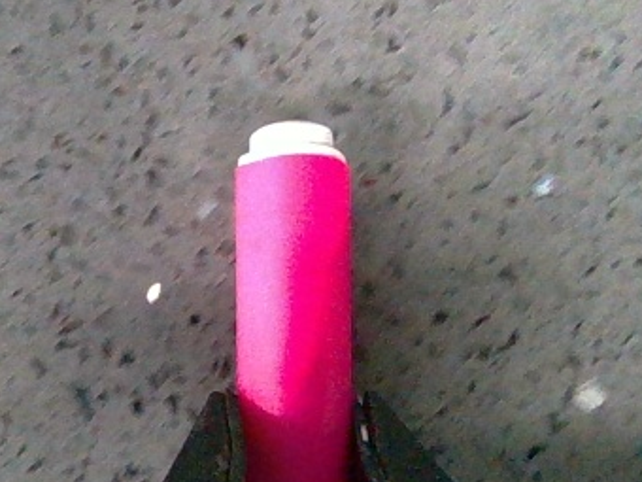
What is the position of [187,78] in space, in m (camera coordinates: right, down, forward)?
(-0.020, -0.025, 0.112)

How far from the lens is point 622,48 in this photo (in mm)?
113

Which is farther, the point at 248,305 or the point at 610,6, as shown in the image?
the point at 610,6

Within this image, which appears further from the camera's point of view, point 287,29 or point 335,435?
point 287,29

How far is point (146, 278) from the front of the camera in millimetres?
108

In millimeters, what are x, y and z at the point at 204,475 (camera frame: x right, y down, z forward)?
(-12, 25, 79)

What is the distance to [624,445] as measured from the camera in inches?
4.12

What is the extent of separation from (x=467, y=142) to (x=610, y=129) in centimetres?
1.9

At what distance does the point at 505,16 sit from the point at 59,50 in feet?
0.22

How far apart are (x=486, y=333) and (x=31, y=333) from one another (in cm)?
6.5

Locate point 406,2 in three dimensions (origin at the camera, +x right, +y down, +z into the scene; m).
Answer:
(0.012, -0.035, 0.114)

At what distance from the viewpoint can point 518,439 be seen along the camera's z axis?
0.344ft

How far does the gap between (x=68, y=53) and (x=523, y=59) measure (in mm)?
68

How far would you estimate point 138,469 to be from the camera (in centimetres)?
10.4

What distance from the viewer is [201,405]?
0.10 m

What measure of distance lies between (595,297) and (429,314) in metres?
0.02

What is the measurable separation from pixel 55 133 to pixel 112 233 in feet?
0.06

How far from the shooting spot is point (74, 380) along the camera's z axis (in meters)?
0.11

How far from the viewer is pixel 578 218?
10.9 cm

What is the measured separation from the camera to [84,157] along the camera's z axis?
0.362 ft
